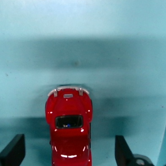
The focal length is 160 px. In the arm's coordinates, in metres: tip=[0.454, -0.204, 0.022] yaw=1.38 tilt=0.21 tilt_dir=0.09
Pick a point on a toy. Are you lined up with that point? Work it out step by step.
Toy: pixel (69, 134)
Going straight down, the gripper lands at: (71, 140)
Gap right in the picture: about -0.001 m
Gap up in the picture: about 0.020 m
Picture right, in the arm's axes = (cos(yaw), sin(yaw)) = (cos(1.38), sin(1.38)) = (0.190, 0.982)
Picture up, in the arm's axes = (-sin(yaw), cos(yaw)) = (-0.982, 0.190)
Move = gap right * picture right + gap up * picture up = -0.001 * (0.190, 0.982) + 0.020 * (-0.982, 0.190) = (-0.020, 0.003) m
Goal = tip + move = (0.454, -0.204) + (-0.020, 0.003) = (0.434, -0.201) m
Distance to move = sqrt((-0.020)^2 + 0.003^2) = 0.02022 m
Lined up (within 0.02 m)? 0.02022 >= 0.02, so no
